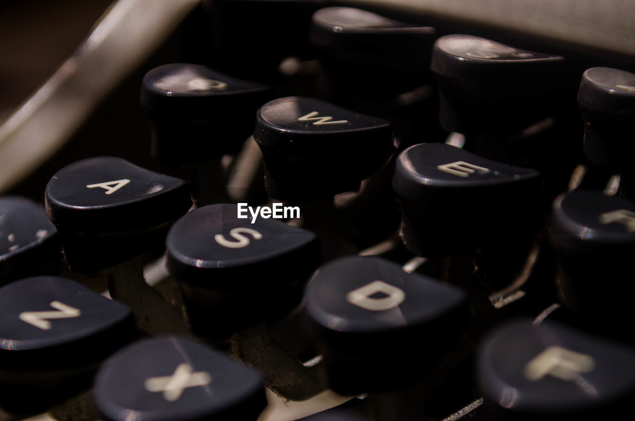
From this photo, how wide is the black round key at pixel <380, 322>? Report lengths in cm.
About 1.4 centimeters, judging by the image.
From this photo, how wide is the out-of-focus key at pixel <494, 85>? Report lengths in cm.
About 1.4 centimeters, judging by the image.
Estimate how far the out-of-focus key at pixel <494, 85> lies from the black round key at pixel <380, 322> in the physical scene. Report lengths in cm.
They're about 3.4 centimeters apart.
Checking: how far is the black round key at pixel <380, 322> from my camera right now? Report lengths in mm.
Maybe 89 millimeters.
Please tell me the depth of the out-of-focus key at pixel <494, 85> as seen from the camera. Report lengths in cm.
The out-of-focus key at pixel <494, 85> sits about 10.9 centimeters away.
